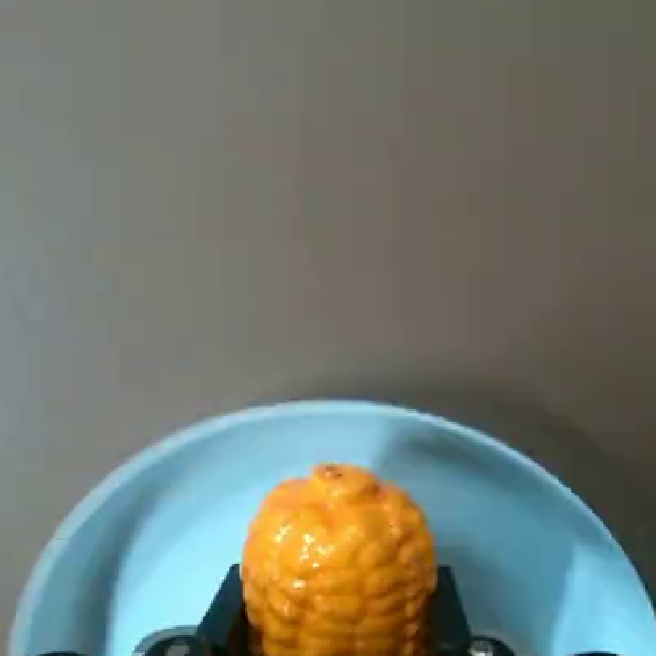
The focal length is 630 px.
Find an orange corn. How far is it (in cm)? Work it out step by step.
Position in the image: (339, 576)
Edges: (247, 610), (424, 610)
Span in the image = 424 − 247 = 177 px
Real span ≈ 3.8 cm
Distance = focal length × real span ÷ span in the image = 630 × 3.8 ÷ 177 = 13.5 cm
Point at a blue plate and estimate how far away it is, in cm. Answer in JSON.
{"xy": [131, 568], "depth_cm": 18.8}
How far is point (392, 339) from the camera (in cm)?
17.5
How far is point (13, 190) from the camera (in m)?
0.171
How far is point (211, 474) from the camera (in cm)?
18.0
